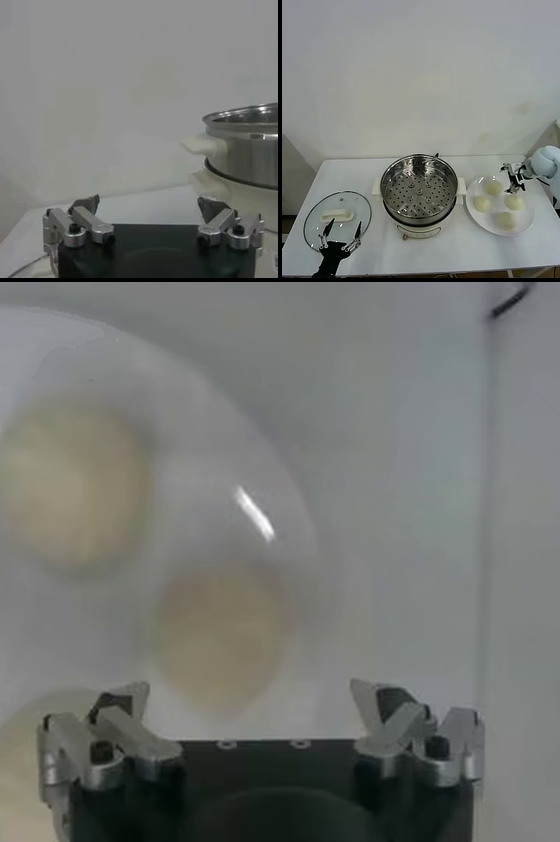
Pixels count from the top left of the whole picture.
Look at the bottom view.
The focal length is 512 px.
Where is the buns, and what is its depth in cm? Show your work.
Position in the image: (73, 483)
Endpoints: (72, 402), (72, 569)
Size in pixels = 569 - 402 = 167 px
Real size ≈ 9.4 cm
Depth = focal length × real size / size in pixels = 512 × 9.4 / 167 = 28.8 cm
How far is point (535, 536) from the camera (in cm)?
38.9
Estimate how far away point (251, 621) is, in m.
0.333
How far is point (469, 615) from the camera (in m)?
0.430
